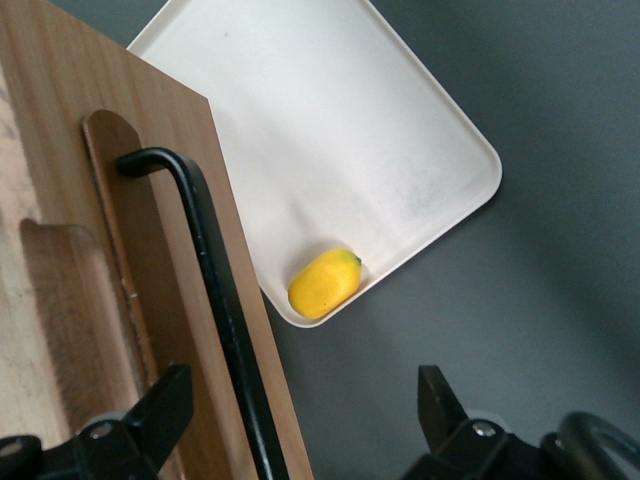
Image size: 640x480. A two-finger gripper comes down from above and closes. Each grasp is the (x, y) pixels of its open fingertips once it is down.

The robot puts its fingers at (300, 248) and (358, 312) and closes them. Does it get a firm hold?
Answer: Yes

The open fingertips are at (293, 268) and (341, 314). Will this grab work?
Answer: Yes

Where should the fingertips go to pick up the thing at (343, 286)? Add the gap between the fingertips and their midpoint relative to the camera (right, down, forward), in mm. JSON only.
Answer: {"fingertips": [[306, 253], [351, 307]], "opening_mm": 70, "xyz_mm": [4, 40, 390]}

